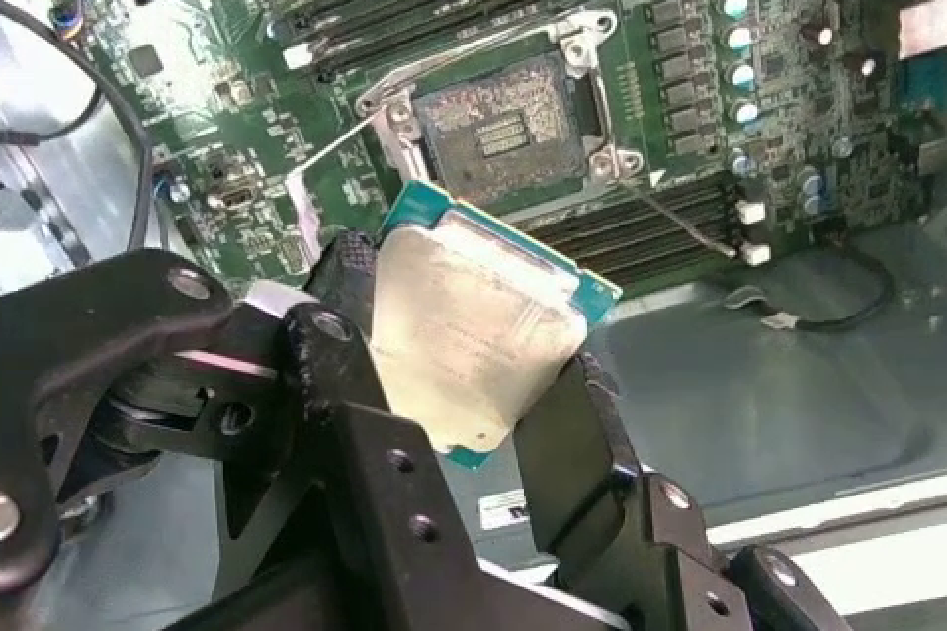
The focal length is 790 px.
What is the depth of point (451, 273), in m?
0.140
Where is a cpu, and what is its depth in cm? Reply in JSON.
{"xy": [475, 327], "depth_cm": 14.6}
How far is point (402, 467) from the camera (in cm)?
8.9
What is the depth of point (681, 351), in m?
0.323
